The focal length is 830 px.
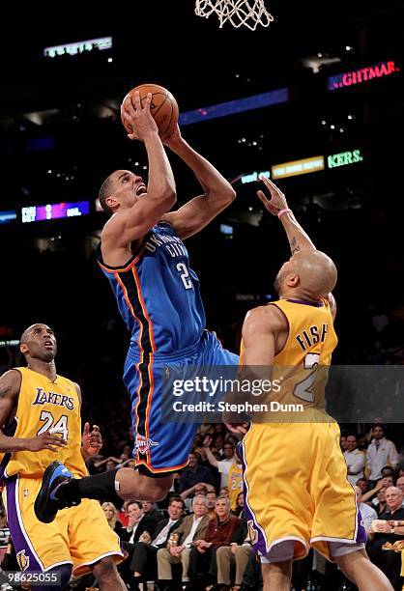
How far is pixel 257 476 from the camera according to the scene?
149 inches

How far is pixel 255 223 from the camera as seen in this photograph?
2539 cm

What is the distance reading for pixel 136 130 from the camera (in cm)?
461

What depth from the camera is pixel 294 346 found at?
3.93 m

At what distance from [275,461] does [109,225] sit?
1.66 metres

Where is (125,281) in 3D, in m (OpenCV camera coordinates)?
(-0.43, -0.08, 4.67)

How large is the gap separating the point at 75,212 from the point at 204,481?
16867mm

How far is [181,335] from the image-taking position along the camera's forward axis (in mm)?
4637

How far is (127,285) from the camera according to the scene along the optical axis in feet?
15.3

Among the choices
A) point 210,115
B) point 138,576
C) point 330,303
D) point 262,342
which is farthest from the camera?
point 210,115

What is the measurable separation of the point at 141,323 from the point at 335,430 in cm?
130

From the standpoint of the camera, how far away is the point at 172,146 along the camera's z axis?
5.05 m

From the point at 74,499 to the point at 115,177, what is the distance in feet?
6.20

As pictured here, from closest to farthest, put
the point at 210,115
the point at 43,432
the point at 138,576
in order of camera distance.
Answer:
the point at 43,432 → the point at 138,576 → the point at 210,115

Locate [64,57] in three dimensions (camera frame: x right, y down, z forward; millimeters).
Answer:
(-4593, -7945, 27719)

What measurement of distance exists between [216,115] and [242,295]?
23.8ft

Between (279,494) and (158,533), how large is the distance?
6.32 meters

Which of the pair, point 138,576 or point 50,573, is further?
point 138,576

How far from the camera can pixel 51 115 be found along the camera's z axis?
1199 inches

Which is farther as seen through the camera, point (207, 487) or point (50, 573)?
point (207, 487)

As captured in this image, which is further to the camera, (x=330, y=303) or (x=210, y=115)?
(x=210, y=115)

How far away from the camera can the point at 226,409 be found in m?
3.84

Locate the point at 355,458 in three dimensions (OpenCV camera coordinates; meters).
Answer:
(1.91, 2.03, 10.36)
